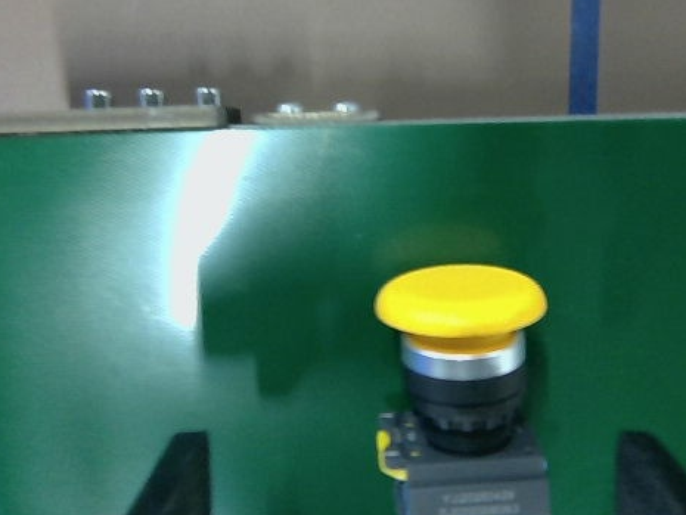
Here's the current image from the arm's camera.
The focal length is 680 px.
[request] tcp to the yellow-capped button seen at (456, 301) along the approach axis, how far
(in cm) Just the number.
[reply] 0.7
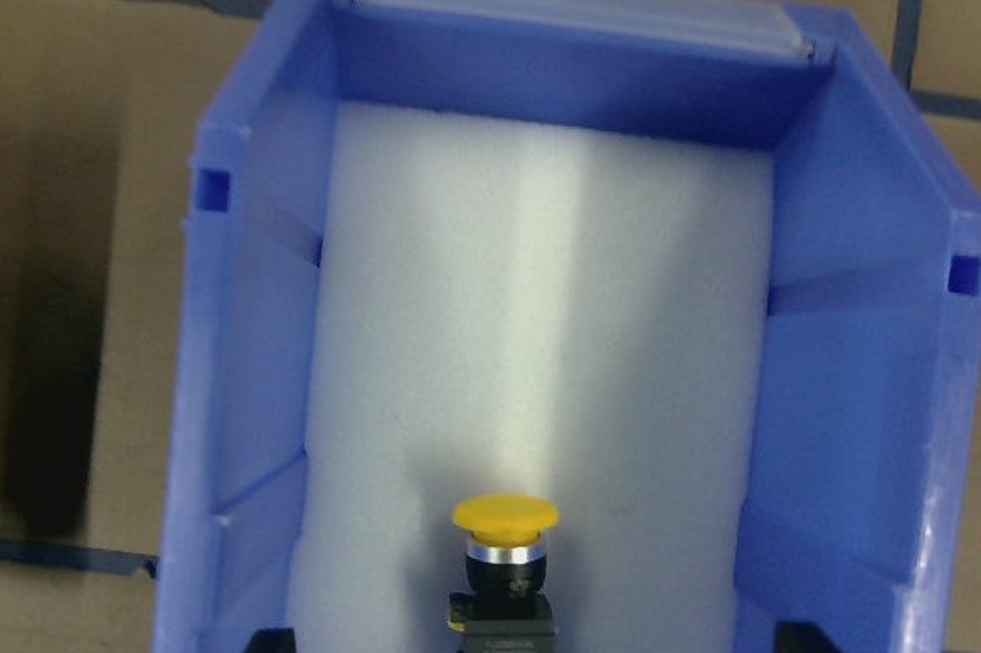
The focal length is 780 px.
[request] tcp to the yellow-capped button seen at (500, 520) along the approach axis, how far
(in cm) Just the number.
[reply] 11.9
